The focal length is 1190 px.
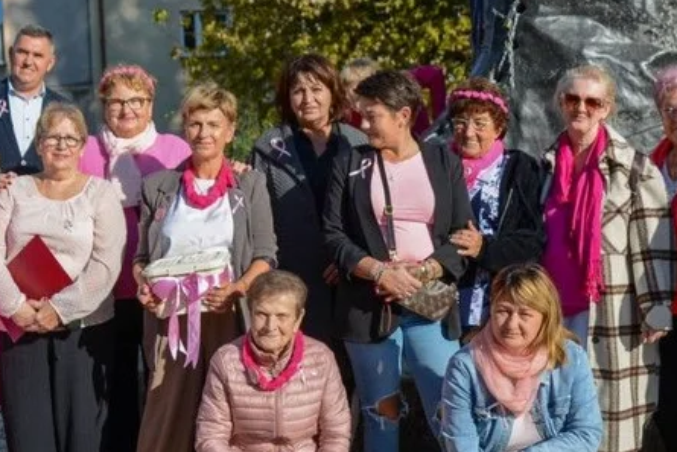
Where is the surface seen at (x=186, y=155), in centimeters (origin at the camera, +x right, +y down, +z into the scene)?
(-62, -28, 483)

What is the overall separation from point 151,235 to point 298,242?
0.61m

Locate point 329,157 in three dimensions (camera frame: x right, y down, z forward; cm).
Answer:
(-4, -28, 486)

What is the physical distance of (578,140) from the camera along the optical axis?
4.55 m

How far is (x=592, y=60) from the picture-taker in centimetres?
653

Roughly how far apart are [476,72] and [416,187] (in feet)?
9.27

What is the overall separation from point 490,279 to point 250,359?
1.04 metres

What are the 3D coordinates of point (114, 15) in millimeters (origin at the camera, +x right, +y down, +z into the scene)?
(-5173, -4866, 27537)

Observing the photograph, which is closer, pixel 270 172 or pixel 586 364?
pixel 586 364

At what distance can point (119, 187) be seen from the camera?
15.1ft

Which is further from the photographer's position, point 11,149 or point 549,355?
point 11,149

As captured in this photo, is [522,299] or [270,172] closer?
[522,299]

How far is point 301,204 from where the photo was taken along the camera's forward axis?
4.73 m

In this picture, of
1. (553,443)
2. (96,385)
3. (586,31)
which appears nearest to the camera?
(553,443)

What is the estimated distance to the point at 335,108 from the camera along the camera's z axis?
521cm

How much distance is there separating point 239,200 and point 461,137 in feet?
2.99

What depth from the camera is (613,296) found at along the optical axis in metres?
4.45

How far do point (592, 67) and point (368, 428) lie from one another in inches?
63.9

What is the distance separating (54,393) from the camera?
4.62 meters

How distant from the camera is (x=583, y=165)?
453 centimetres

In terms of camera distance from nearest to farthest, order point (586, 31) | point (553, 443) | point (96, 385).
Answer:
point (553, 443) → point (96, 385) → point (586, 31)

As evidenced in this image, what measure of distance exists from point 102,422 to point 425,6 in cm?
1103

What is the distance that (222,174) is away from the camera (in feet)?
14.7
